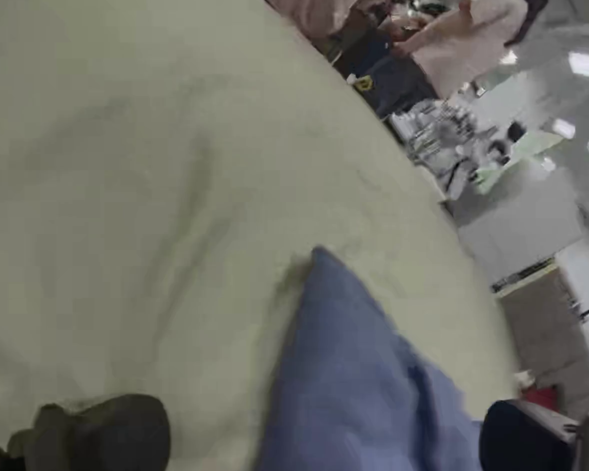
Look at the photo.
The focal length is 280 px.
which one closer to camera, the surface at [237, 59] or the surface at [223, 129]?
the surface at [223, 129]
ok so the surface at [160, 133] and the surface at [507, 300], which one is further away from the camera in this shot
the surface at [507, 300]
Find the depth of the surface at [566, 325]. Use cm.
75.4 cm
Is the surface at [480, 217] less than 200 cm out from the lens? Answer yes or no.
no
How far is the surface at [332, 81] from me, looking through this camera in cm?
58.2 cm
